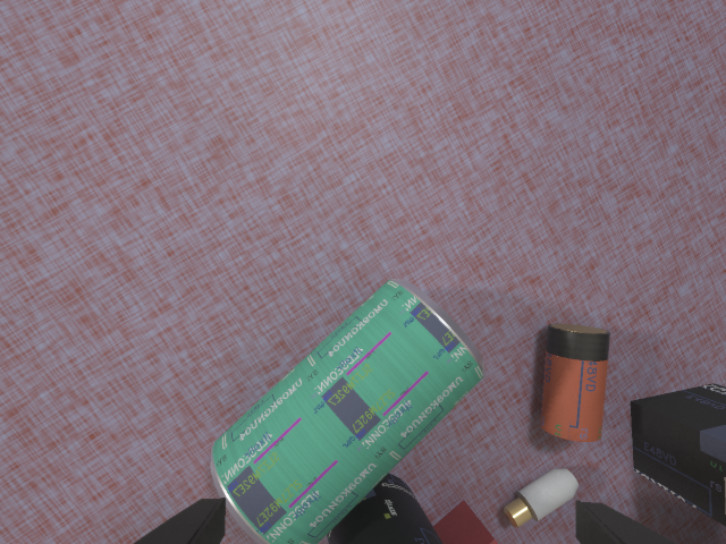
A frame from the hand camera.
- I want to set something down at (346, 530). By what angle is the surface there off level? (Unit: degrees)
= 90
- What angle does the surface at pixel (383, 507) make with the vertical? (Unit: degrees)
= 0
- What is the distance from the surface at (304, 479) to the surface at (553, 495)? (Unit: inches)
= 6.5
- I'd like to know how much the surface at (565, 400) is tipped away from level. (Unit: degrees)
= 51
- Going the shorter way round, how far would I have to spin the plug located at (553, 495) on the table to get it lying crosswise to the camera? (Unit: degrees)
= 26
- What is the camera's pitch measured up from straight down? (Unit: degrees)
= 13
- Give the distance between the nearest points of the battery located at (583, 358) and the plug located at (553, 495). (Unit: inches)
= 1.1
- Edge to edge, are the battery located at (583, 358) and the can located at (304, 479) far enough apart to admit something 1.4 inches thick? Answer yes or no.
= Yes
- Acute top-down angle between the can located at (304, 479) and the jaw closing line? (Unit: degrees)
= 42
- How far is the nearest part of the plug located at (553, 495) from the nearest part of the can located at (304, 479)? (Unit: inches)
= 3.7
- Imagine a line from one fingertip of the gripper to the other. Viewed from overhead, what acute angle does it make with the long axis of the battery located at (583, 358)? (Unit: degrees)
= 87
